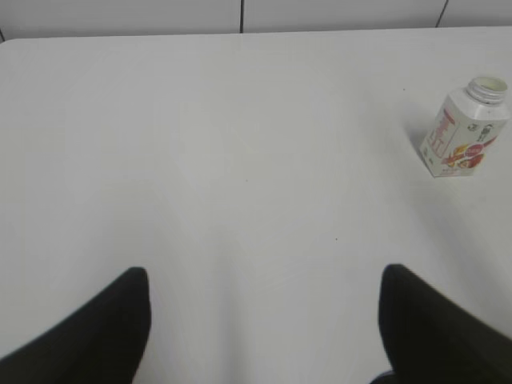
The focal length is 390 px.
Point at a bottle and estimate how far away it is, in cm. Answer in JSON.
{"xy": [466, 129], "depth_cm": 42.2}
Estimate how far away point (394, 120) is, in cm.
55.5
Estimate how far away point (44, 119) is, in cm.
52.3
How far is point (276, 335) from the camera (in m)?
0.34
